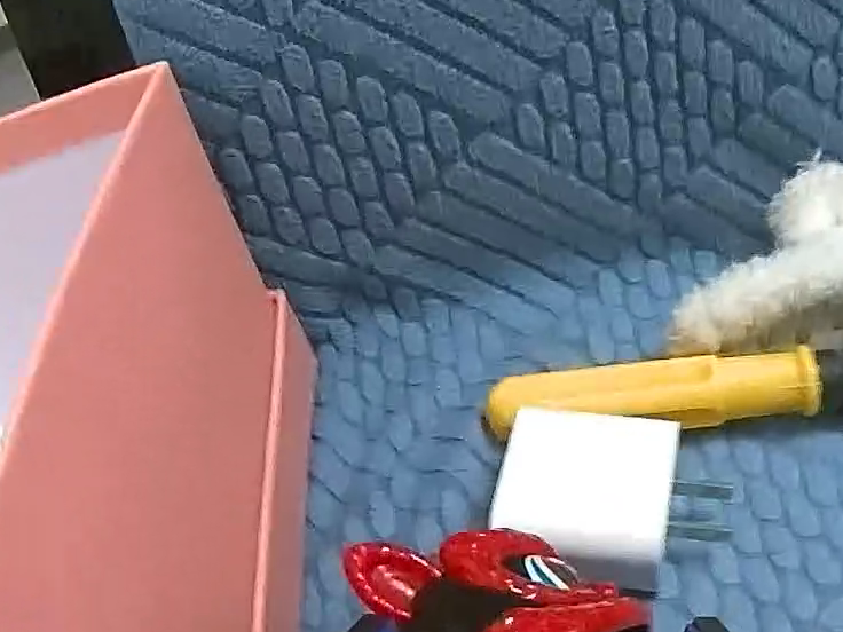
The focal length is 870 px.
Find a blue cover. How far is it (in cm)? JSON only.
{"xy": [505, 14], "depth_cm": 20.4}
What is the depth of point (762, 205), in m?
0.26
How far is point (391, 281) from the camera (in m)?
0.26
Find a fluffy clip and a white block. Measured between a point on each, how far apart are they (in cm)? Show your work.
Fluffy clip: at (836, 283), depth ≈ 23.0 cm
White block: at (588, 484), depth ≈ 21.1 cm
Gap across the image ≈ 8.9 cm
Depth gap = 23.0 - 21.1 = 1.9 cm
Total distance = √(gap across the image² + depth gap²) = √(8.9² + 1.9²) = 9.1 cm
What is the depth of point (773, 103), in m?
0.24
